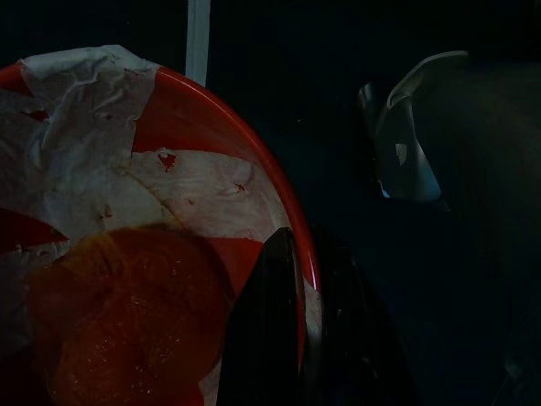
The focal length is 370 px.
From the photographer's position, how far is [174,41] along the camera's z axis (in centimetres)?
62.0

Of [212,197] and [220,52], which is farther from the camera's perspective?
[220,52]

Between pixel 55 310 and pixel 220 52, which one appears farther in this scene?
pixel 220 52

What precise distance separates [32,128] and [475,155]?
0.172m

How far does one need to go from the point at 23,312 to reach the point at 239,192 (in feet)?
0.339

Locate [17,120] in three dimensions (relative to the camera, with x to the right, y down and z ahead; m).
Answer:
(-0.077, -0.025, 0.116)

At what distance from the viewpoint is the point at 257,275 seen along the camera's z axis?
8.0 cm

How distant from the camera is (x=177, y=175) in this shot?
145mm

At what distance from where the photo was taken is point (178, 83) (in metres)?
0.092

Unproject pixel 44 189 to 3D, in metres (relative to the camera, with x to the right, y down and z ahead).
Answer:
(-0.087, -0.005, 0.145)

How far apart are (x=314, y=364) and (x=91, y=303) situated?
11.7cm

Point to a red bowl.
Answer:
(205, 122)

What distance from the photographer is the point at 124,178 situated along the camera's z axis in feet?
0.489

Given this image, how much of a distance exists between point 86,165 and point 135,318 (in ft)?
0.207

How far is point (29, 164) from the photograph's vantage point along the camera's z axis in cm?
13.4

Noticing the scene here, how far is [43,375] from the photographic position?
151 mm

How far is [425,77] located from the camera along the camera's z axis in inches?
10.79

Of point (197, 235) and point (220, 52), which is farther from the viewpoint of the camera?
point (220, 52)
